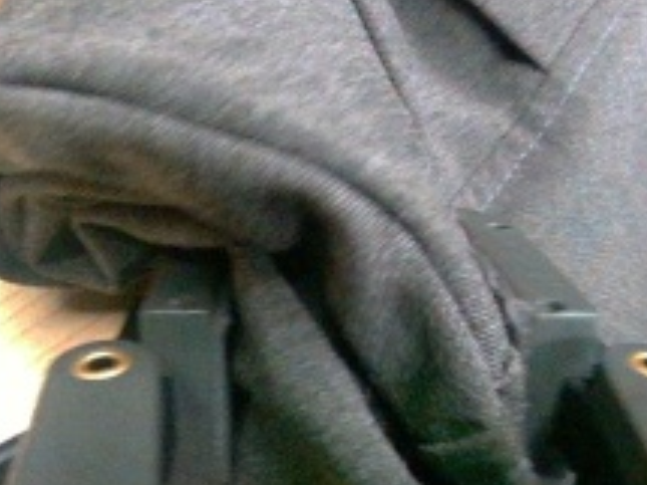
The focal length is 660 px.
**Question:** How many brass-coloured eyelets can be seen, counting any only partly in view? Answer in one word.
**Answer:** two

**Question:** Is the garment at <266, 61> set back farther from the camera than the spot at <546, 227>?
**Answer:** no

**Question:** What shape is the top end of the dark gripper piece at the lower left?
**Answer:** rounded

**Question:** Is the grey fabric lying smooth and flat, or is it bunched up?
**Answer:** bunched up in folds

